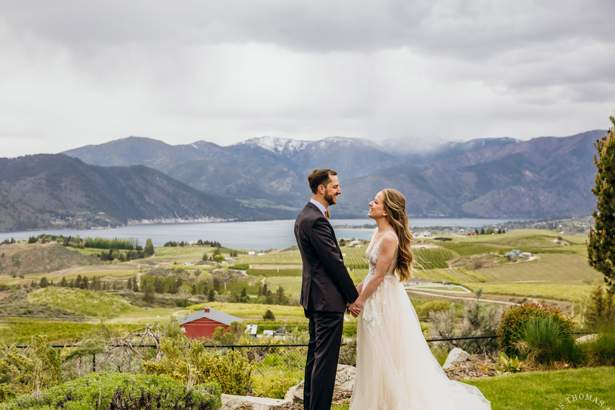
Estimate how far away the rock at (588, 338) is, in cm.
720.7
